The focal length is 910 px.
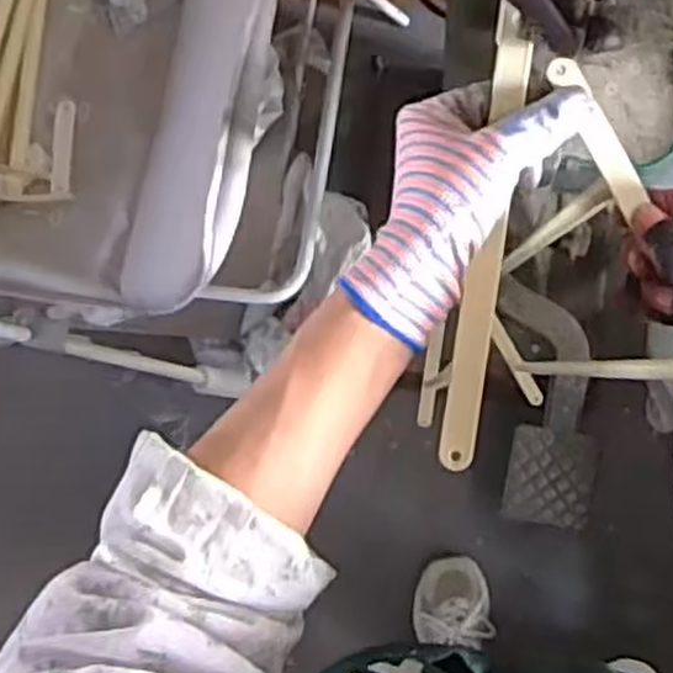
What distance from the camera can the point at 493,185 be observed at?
42.1cm

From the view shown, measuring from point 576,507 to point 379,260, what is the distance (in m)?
1.120

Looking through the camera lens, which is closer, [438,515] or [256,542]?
[256,542]

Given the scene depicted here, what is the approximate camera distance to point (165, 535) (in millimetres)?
402

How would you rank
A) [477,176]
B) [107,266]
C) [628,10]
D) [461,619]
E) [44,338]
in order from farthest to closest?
[461,619]
[44,338]
[107,266]
[477,176]
[628,10]

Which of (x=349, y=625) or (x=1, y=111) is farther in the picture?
(x=349, y=625)

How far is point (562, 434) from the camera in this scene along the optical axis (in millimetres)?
1416

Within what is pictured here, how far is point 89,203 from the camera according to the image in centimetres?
84.2

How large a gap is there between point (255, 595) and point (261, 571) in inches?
0.43

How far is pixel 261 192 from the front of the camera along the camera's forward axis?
1454 mm

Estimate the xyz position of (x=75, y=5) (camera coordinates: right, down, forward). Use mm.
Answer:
(-240, -308, 886)

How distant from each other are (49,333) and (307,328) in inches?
32.24

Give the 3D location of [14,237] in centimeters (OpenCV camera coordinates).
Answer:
(-29.2, -9.0, 87.4)

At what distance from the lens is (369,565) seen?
153.5 cm

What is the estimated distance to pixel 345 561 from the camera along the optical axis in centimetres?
152.6

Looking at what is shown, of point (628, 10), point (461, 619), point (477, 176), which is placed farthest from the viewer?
point (461, 619)

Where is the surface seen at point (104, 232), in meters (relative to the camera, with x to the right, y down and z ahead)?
(-0.202, -0.091, 0.832)

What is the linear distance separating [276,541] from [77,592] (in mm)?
85

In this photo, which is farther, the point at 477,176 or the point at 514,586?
the point at 514,586

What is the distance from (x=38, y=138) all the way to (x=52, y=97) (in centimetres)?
4.2

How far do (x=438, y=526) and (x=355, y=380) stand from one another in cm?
112.3

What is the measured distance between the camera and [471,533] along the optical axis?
1.488 m

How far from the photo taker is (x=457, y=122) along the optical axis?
0.447 m
